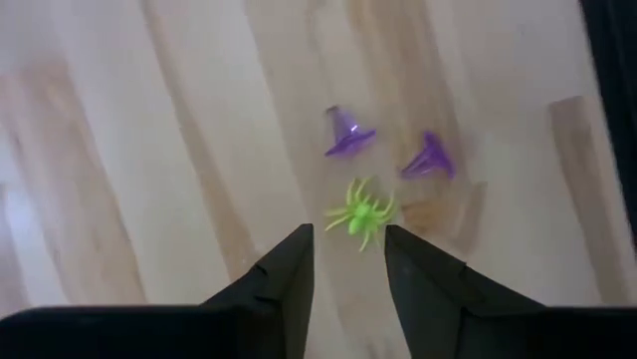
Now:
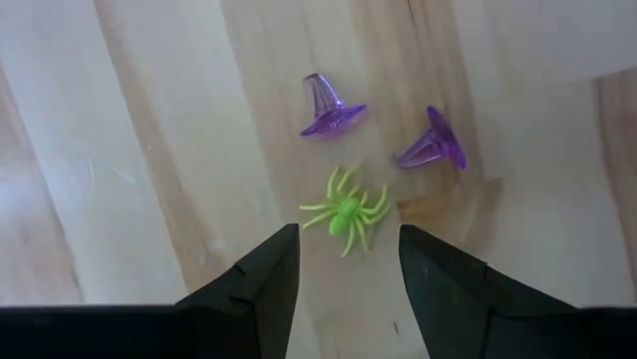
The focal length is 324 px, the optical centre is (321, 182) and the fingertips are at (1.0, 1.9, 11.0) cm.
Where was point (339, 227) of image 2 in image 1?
[356, 227]
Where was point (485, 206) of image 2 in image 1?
[472, 206]
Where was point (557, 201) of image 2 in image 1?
[529, 200]
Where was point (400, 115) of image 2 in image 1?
[402, 136]
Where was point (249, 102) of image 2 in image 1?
[282, 130]
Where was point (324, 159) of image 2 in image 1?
[344, 173]
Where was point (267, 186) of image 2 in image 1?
[297, 197]
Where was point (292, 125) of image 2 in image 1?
[317, 146]
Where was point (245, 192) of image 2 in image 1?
[280, 203]
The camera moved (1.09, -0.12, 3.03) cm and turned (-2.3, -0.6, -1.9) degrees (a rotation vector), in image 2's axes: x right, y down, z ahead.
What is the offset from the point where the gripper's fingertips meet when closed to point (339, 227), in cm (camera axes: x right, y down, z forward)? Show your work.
In image 1: (356, 227)
Lens distortion: small
Without the rotation = (356, 227) rotated by (2.3, 0.6, 1.9) degrees = (358, 215)
Parallax in x = 358 - 339 = 19 px
Pixels from centre = 358 - 321 = 37 px
Depth = (focal length · move right - pixels from centre · move ahead) / parallax = (324 · 1.09 - 37 · 3.03) / 19 = (353.16 - 112.11) / 19 = 241.05 / 19 = 12.7 cm
Right of the camera = (x - centre x) · depth / focal length = (339 - 321) · 12.7 / 324 = 0.7 cm
Down from the camera = (y - centre y) · depth / focal length = (227 - 182) · 12.7 / 324 = 1.8 cm
Offset = (right, down, depth) - fingertips = (0.7, 1.8, 12.7) - (1.0, 1.9, 11.0) = (-0.3, -0.1, 1.7) cm
Between the fingers? no
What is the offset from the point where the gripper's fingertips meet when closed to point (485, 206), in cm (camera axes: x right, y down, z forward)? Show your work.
In image 1: (472, 206)
Lens distortion: small
Without the rotation = (472, 206) rotated by (2.3, 0.6, 1.9) degrees = (475, 198)
Parallax in x = 475 - 485 = -10 px
Pixels from centre = 475 - 321 = 154 px
Depth = (focal length · move right - pixels from centre · move ahead) / parallax = (324 · 1.09 - 154 · 3.03) / (-10) = (353.16 - 466.62) / (-10) = -113.46 / (-10) = 11.3 cm
Right of the camera = (x - centre x) · depth / focal length = (485 - 321) · 11.3 / 324 = 5.7 cm
Down from the camera = (y - centre y) · depth / focal length = (206 - 182) · 11.3 / 324 = 0.8 cm
Offset = (right, down, depth) - fingertips = (5.7, 0.8, 11.3) - (1.0, 1.9, 11.0) = (4.7, -1.1, 0.3) cm
Between the fingers? maybe
